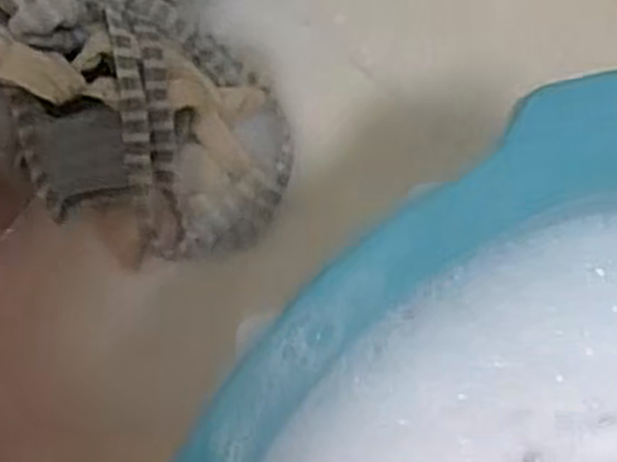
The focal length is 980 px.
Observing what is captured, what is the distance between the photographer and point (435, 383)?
307mm

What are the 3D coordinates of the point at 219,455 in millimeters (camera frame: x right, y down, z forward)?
(-24, 61, 269)

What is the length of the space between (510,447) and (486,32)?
10.21 inches

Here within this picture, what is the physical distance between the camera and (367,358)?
298 millimetres

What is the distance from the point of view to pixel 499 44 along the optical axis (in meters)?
0.508

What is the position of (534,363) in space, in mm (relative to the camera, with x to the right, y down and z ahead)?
(70, 41, 315)

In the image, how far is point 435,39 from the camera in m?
0.506

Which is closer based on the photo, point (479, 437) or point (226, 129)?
point (479, 437)

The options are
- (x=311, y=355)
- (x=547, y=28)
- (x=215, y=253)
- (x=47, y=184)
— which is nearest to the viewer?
(x=311, y=355)

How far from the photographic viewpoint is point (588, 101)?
0.301 m

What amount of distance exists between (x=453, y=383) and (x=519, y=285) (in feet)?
0.120

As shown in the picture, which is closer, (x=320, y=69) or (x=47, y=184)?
(x=47, y=184)

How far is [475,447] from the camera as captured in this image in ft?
1.021

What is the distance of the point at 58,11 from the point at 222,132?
0.106 m

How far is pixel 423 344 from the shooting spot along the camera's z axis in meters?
0.304

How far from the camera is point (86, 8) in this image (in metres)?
0.417

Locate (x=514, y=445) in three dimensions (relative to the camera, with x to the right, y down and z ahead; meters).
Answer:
(0.064, 0.067, 0.315)

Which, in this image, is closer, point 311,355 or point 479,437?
point 311,355

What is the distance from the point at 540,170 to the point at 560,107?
20 millimetres

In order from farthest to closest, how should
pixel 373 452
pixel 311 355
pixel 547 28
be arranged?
pixel 547 28 → pixel 373 452 → pixel 311 355

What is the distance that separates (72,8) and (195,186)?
109 mm

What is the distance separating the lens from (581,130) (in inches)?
11.92

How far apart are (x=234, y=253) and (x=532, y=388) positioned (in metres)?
0.188
